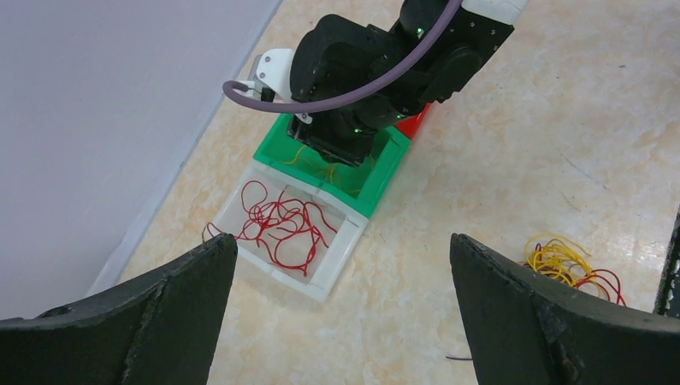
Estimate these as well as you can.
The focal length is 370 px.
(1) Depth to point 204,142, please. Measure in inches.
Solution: 27.3
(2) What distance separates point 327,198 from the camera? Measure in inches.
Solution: 17.9
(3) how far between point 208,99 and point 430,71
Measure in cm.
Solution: 56.1
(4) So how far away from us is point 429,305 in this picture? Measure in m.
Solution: 0.434
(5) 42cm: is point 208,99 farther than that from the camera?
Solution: Yes
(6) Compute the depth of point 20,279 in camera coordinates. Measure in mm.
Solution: 549
